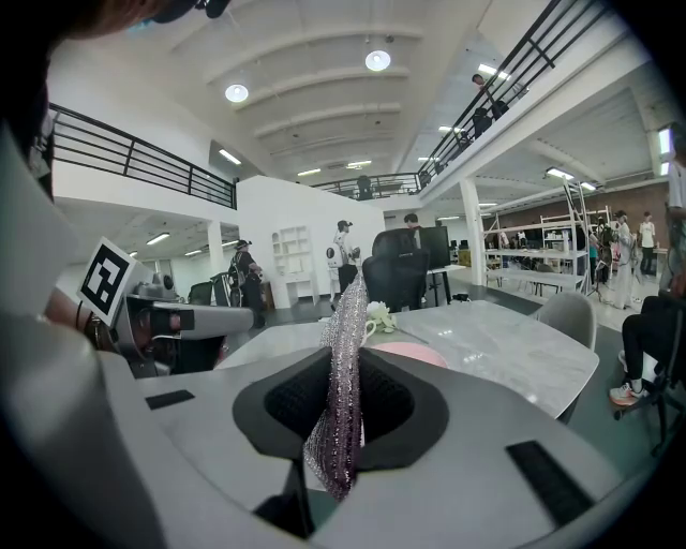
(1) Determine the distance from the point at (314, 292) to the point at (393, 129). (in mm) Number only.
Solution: 5564
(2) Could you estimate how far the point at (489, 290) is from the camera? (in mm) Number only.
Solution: 2457
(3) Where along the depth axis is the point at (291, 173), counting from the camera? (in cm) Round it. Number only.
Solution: 514
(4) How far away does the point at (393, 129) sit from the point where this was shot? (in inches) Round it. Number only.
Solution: 164
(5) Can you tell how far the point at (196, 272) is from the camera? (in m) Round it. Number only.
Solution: 3.65
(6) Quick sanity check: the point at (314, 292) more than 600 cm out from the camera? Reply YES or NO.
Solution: NO
